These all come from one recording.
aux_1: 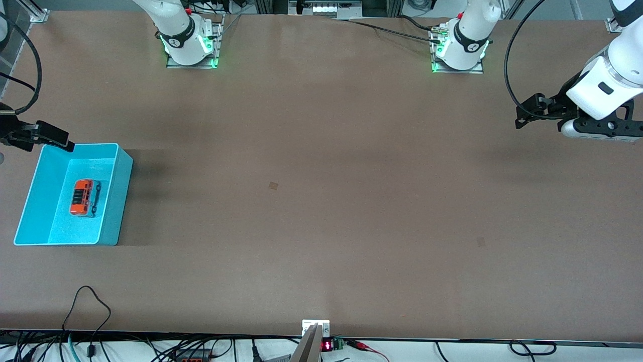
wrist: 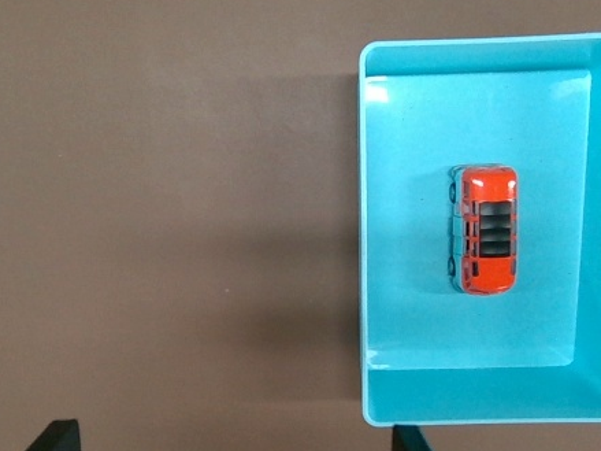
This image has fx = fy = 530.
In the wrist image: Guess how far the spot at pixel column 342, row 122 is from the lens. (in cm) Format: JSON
{"value_cm": 52.0}
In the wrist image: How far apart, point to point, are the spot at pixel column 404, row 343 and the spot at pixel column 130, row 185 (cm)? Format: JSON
{"value_cm": 32.2}
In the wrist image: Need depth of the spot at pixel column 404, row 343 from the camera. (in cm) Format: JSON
{"value_cm": 54.9}
